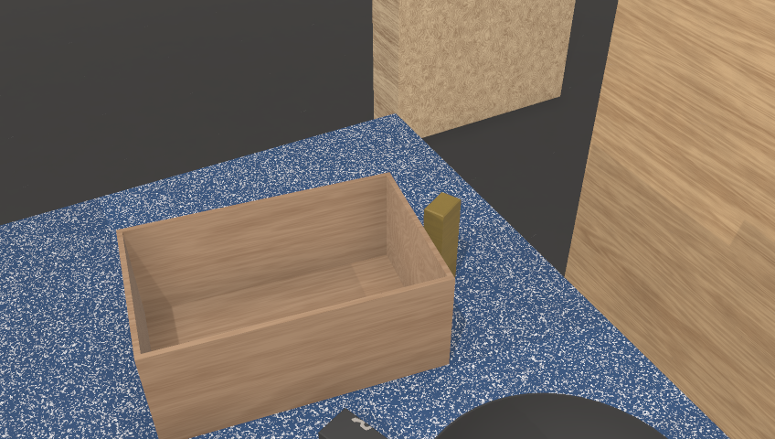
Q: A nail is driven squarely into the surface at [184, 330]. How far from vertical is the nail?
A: 0 degrees
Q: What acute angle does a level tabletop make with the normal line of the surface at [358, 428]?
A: 90 degrees
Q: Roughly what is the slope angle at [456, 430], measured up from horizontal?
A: 83 degrees
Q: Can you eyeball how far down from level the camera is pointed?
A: 39 degrees
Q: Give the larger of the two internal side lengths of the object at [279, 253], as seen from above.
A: 194 millimeters
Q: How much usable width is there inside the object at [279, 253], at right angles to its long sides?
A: 117 millimeters
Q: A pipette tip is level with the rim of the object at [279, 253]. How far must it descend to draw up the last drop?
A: 80 millimeters
